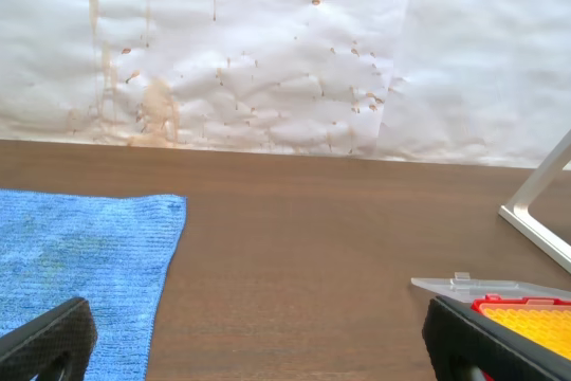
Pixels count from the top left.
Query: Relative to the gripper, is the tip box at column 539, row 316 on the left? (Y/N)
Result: N
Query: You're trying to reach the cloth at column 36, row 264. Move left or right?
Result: Left
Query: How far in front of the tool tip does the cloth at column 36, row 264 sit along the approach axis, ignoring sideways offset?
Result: 187 millimetres
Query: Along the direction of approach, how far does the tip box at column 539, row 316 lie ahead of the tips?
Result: 146 millimetres
